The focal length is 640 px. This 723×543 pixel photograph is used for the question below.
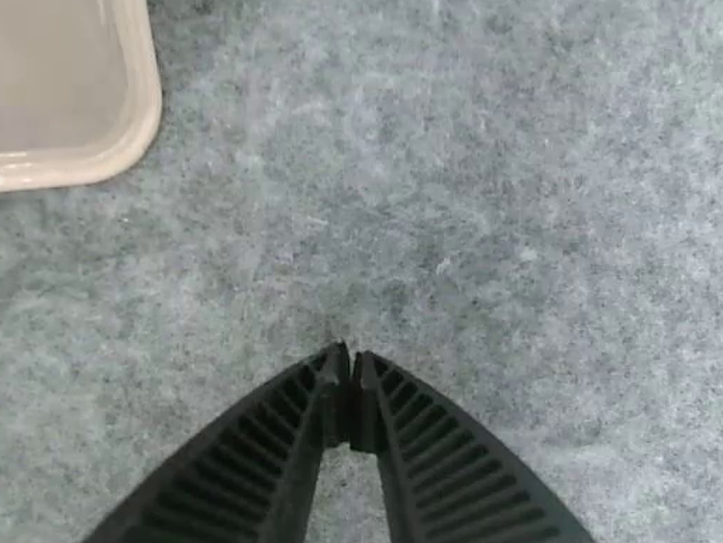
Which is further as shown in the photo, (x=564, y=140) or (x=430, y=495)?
(x=564, y=140)

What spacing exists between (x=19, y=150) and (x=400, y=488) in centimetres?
10.5

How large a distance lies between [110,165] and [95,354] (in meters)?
0.04

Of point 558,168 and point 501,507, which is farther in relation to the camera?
point 558,168

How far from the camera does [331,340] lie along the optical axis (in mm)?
145

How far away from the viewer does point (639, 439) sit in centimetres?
15.6

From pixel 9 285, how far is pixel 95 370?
0.03 metres

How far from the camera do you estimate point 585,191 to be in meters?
0.16

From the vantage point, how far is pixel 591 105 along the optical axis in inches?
6.19

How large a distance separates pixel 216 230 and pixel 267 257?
12mm

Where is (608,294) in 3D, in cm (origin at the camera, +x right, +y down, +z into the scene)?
(6.1, 0.6, 15.6)

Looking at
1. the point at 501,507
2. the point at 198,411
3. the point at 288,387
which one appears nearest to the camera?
the point at 501,507

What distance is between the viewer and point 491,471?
0.10m

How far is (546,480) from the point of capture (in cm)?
15.2

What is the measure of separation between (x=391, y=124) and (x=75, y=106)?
6.8cm

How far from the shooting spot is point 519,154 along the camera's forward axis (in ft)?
0.51

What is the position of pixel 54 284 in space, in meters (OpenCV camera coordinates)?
(-0.064, 0.003, 0.137)

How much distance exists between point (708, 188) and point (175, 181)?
0.429 ft

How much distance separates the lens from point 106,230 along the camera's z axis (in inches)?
5.50

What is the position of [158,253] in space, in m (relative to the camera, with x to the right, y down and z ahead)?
(-0.044, -0.004, 0.140)

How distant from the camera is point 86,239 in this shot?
139mm

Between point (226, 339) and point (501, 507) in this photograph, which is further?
point (226, 339)

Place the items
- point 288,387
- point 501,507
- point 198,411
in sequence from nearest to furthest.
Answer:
point 501,507
point 288,387
point 198,411
